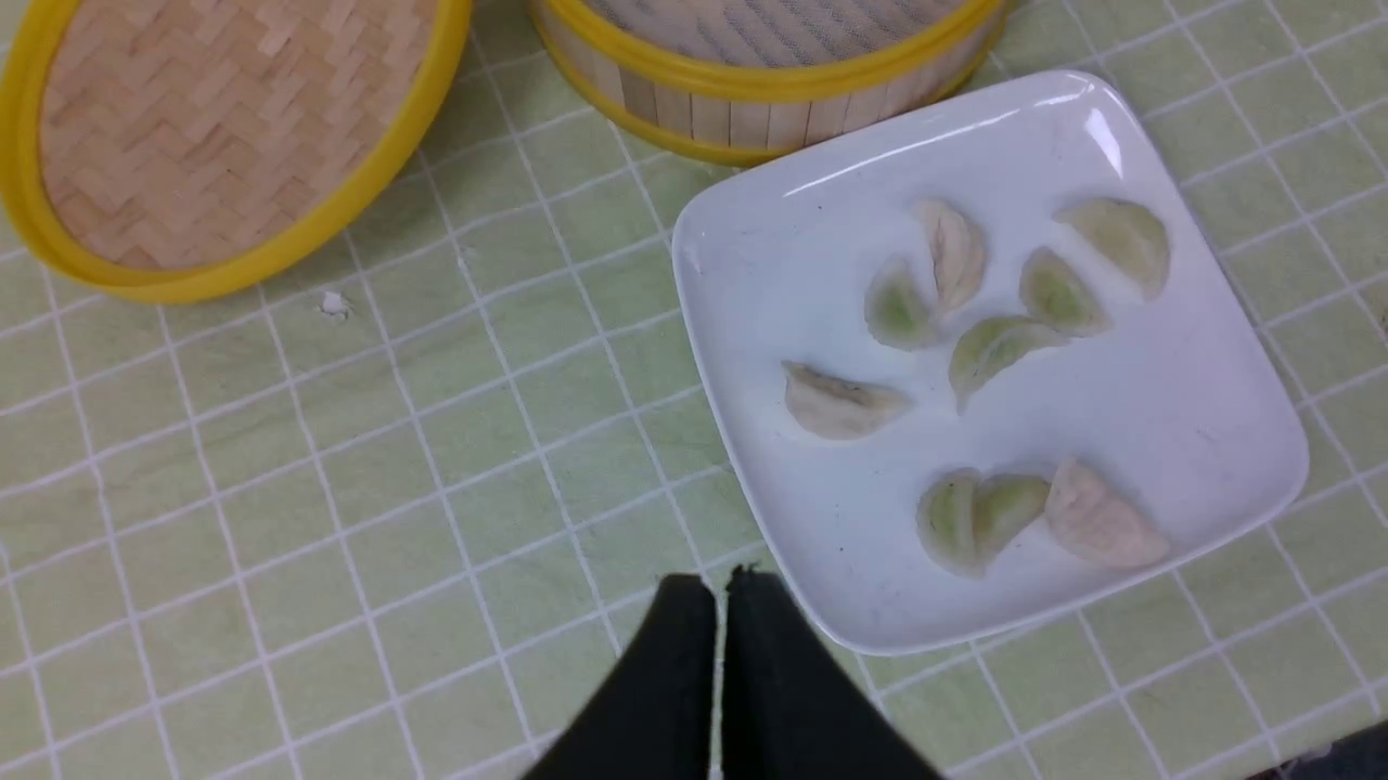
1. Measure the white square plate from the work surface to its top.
Approximately 0.022 m
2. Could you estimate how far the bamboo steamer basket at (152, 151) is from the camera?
Approximately 0.483 m
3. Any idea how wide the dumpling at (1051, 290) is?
Approximately 0.027 m
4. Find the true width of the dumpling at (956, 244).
Approximately 0.026 m
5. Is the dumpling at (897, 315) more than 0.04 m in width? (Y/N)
N
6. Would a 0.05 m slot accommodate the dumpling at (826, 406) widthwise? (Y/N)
Y
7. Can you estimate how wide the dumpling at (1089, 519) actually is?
Approximately 0.033 m
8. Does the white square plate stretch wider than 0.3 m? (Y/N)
N
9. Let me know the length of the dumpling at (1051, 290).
Approximately 0.045 m
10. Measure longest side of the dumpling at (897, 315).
Approximately 0.040 m
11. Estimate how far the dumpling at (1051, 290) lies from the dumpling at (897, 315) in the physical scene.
Approximately 0.074 m
